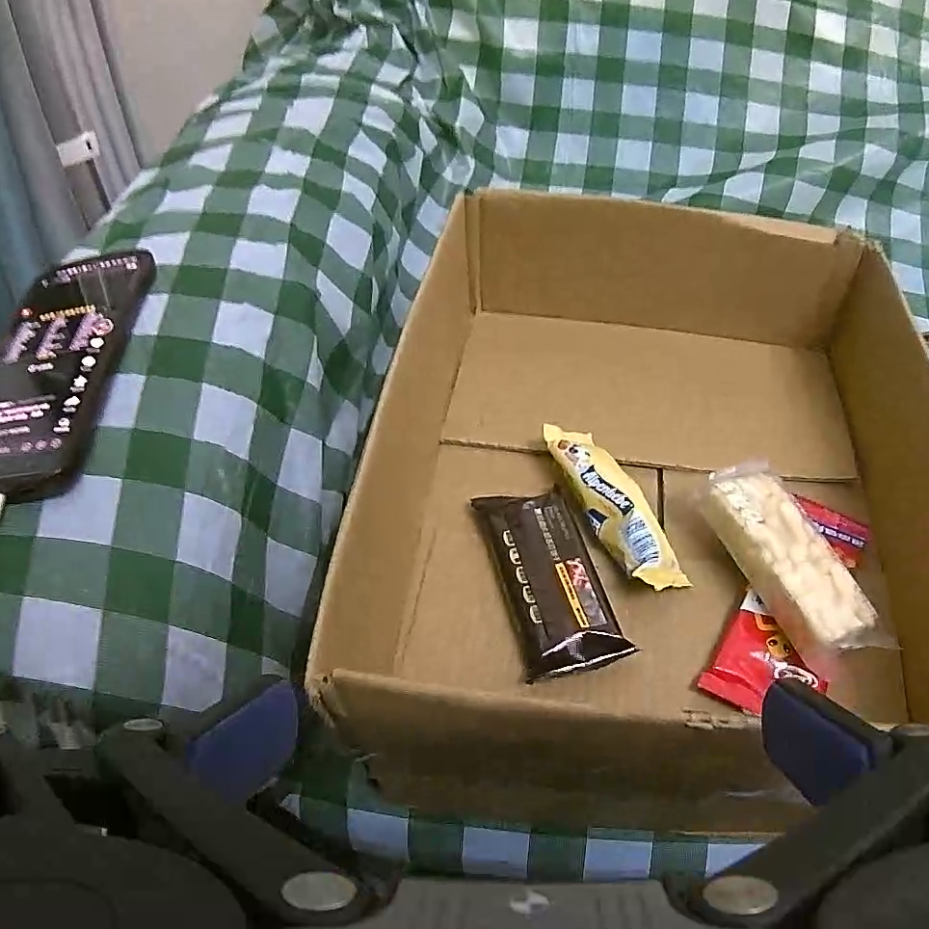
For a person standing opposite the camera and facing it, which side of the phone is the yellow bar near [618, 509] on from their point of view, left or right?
left
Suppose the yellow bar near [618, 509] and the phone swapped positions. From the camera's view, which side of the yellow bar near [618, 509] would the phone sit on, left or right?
right
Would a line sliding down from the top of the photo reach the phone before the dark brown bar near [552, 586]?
yes
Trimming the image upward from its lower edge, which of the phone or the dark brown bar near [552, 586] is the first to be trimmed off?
the dark brown bar
